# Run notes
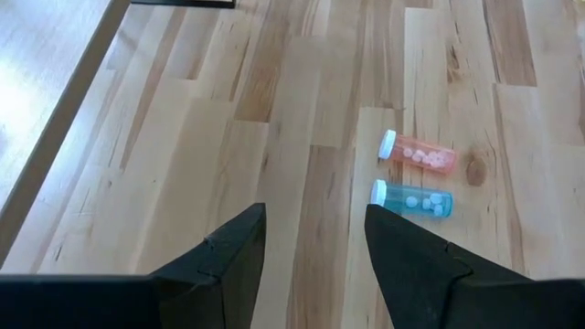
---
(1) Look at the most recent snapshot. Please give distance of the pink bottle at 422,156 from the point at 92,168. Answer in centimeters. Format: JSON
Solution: {"value_cm": 31.7}
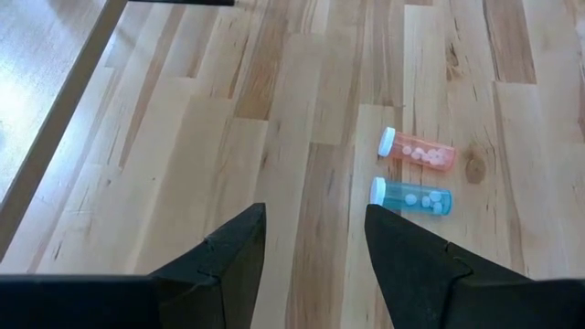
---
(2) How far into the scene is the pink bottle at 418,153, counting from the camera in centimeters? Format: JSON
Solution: {"value_cm": 27.0}
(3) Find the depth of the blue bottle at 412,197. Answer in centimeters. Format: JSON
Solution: {"value_cm": 25.0}
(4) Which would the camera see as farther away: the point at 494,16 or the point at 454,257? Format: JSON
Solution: {"value": "point at 494,16"}
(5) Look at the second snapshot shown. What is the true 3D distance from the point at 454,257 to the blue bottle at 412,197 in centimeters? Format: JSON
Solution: {"value_cm": 19.4}
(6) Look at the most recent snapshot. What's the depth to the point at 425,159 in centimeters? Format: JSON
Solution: {"value_cm": 26.7}
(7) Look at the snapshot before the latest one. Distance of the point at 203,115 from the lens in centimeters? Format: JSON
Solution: {"value_cm": 30.6}
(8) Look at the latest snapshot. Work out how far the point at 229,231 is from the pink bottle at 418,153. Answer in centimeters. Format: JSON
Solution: {"value_cm": 23.2}
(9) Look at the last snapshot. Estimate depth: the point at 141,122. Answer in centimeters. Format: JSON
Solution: {"value_cm": 30.6}
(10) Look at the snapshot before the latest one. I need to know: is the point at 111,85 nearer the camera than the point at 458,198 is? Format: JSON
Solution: {"value": false}
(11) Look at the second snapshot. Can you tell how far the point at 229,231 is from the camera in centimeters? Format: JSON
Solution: {"value_cm": 7.9}
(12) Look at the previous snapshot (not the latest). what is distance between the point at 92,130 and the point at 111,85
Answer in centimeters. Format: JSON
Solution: {"value_cm": 5.7}
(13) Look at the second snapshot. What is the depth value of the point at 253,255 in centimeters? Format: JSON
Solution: {"value_cm": 8.2}
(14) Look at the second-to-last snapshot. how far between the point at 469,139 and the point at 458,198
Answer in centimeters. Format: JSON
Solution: {"value_cm": 6.2}
